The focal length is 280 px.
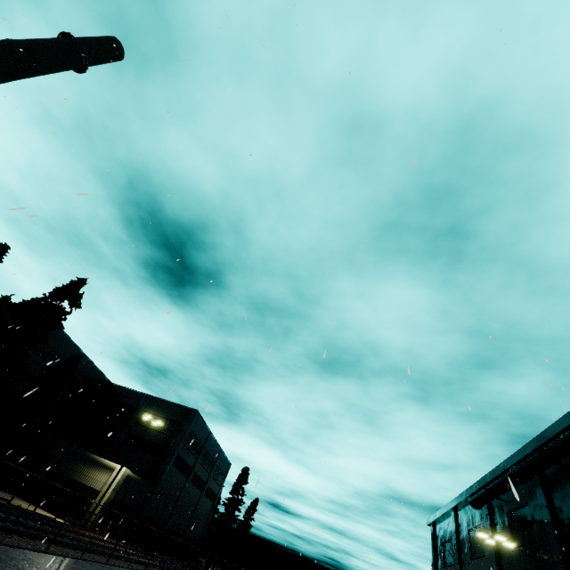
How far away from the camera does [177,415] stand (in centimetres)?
4153

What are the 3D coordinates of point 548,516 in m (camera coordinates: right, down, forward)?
(18.71, 16.43, 20.27)

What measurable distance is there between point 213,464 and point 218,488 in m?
7.89

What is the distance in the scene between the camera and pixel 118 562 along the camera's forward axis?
17.4 m

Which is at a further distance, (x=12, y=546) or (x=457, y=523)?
(x=457, y=523)

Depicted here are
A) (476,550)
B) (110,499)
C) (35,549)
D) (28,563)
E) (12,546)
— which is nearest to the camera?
(28,563)

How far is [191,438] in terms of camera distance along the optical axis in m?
41.8

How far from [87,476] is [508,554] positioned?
40178 mm

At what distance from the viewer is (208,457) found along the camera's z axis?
4841cm

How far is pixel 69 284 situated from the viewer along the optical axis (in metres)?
23.8

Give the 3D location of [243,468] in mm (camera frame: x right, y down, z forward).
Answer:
(-10626, 47188, 73125)

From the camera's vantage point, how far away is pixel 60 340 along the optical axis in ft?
122

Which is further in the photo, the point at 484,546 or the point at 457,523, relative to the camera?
the point at 457,523

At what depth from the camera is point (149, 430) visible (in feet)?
132

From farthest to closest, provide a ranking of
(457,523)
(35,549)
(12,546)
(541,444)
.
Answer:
1. (457,523)
2. (541,444)
3. (35,549)
4. (12,546)

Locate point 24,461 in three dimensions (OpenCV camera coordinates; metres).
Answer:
(-28.28, 19.19, 30.94)

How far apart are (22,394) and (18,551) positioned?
5.48 m

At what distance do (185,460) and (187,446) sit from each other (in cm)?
200

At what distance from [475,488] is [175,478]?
36.8m

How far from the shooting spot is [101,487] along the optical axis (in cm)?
2848

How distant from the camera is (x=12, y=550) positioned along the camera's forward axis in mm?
10180

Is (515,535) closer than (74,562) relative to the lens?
No

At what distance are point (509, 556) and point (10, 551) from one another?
35.4 metres
